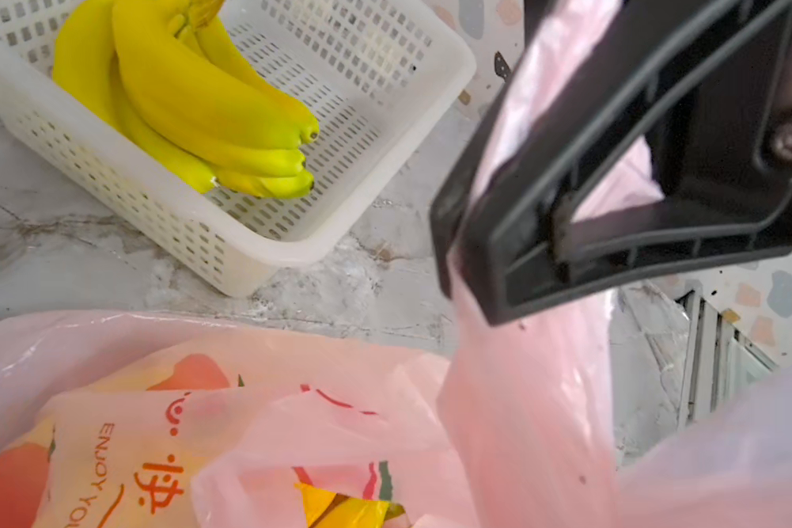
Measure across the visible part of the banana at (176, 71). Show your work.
Real span ≈ 11.7 cm
Edges: (116, 1), (240, 145)
Apparent span = √((240 - 116)² + (145 - 1)²) = 190 px
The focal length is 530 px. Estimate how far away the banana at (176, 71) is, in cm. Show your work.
Depth = focal length × real span / apparent span = 530 × 11.7 / 190 = 32.6 cm
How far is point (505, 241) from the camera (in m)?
0.066
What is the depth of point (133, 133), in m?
0.353
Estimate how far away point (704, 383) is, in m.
0.608
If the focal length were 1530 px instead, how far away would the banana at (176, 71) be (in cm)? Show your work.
Depth = focal length × real span / apparent span = 1530 × 11.7 / 190 = 94.2 cm
